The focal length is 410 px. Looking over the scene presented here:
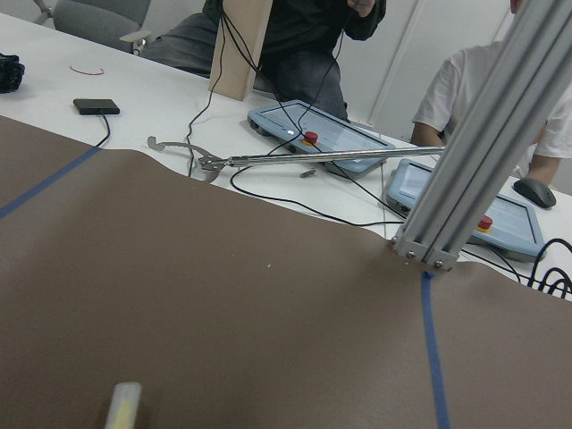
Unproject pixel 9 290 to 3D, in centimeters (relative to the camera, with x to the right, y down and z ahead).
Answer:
(-20.0, 5.4, 29.9)

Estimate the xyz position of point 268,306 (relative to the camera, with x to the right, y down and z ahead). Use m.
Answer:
(-0.015, 0.077, 0.355)

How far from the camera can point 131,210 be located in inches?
16.17

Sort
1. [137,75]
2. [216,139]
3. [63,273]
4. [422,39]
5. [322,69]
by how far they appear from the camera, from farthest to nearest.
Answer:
[422,39], [322,69], [137,75], [216,139], [63,273]

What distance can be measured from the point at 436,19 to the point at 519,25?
6.559 feet

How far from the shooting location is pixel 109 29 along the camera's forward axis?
1881mm

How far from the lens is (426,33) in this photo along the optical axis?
210.8 cm

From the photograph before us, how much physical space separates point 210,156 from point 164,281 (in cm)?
41.9

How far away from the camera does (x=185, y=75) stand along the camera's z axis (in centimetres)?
110.2

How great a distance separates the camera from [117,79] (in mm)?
958

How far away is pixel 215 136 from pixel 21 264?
57.2 cm

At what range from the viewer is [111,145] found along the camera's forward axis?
0.714 metres

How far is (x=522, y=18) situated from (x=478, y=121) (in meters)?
0.087

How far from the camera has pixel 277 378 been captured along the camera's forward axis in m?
0.299

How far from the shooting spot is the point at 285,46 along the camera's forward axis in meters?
1.280

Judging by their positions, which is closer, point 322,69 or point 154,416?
point 154,416

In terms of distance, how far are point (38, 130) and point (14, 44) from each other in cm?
67.4

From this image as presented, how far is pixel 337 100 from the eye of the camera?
1.241 m

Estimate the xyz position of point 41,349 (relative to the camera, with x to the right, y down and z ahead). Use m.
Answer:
(-0.160, 0.087, 0.270)

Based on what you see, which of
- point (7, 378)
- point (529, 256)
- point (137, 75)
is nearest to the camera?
point (7, 378)

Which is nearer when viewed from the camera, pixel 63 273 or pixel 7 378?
pixel 7 378

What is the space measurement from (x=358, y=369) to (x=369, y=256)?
0.507ft

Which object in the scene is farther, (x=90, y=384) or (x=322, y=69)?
(x=322, y=69)
